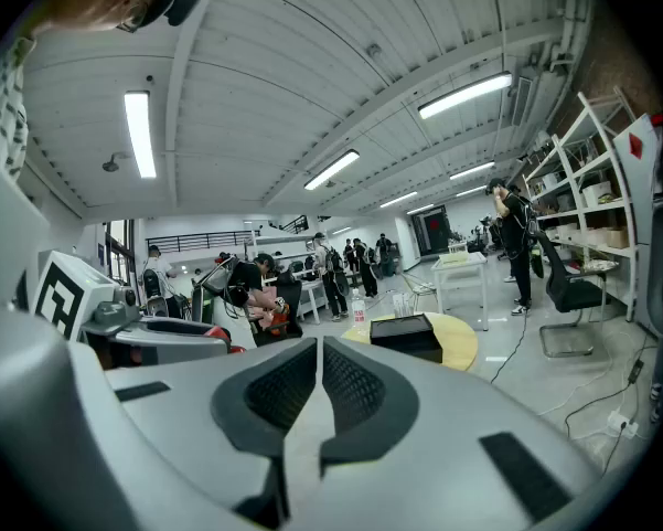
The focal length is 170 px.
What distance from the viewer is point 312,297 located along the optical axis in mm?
3002

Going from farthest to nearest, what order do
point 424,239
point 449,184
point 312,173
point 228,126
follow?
point 424,239, point 449,184, point 312,173, point 228,126

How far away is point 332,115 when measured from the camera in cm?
166.9

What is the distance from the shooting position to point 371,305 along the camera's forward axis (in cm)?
346.8

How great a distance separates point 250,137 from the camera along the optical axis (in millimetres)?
1710

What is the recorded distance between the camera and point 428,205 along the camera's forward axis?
4.79 m

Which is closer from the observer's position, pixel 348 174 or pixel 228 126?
pixel 228 126

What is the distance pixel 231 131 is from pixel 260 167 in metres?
0.91

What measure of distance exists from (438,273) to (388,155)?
8.249ft

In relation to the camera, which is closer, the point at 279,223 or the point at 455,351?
the point at 455,351

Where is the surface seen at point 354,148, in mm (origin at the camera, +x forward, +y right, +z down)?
(2464, 411, -1987)

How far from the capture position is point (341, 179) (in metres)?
3.54

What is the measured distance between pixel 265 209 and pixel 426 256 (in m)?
5.21

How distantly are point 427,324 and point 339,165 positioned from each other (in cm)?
244.8

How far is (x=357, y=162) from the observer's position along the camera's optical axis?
2.96m

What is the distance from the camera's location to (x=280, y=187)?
3.01 metres

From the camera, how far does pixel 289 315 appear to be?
5.662ft

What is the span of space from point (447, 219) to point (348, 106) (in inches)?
184.16

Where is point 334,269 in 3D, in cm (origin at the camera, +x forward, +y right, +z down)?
(302.4, 6.1, 8.1)

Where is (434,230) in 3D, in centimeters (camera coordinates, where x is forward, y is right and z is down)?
(498.8, 340.6, -114.1)

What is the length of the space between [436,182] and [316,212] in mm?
3705

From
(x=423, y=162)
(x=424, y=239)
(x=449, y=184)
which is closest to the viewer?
(x=423, y=162)
